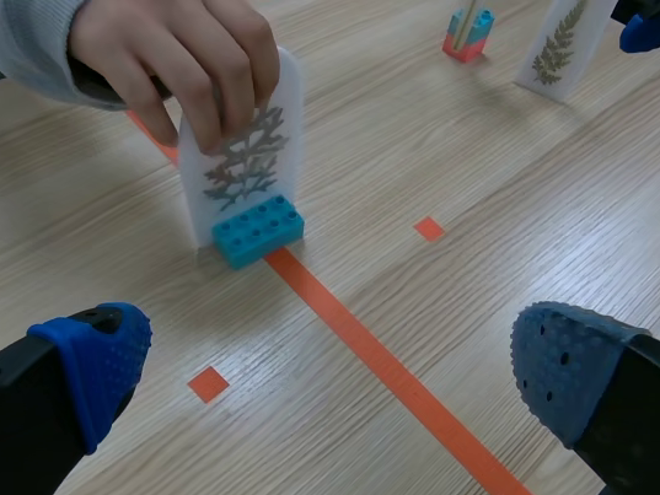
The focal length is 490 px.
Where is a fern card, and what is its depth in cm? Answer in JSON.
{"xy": [563, 49], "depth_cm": 45.3}
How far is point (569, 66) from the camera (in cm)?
46.0
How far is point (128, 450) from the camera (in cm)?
29.6
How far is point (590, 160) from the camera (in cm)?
44.4
